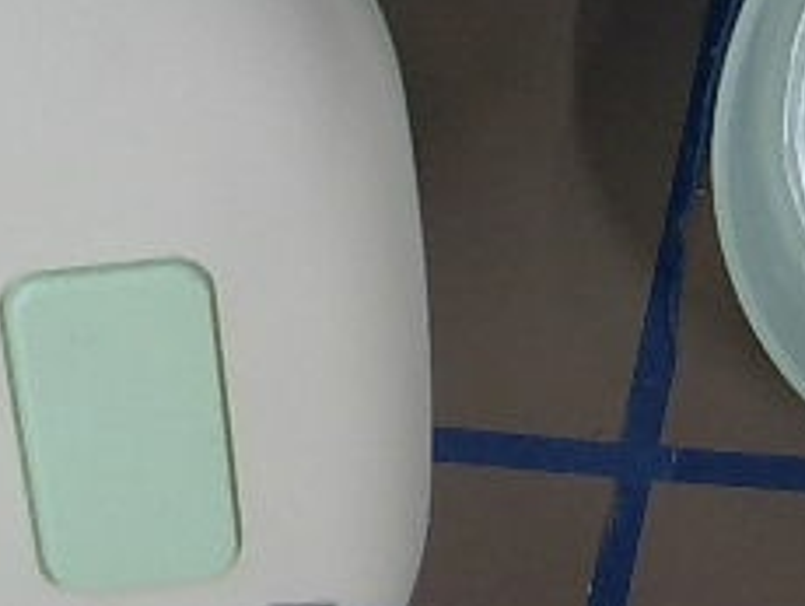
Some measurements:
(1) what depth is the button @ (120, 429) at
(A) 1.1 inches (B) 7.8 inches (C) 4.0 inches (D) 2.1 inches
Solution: (B)
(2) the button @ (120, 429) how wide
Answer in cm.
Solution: 2.6 centimeters.
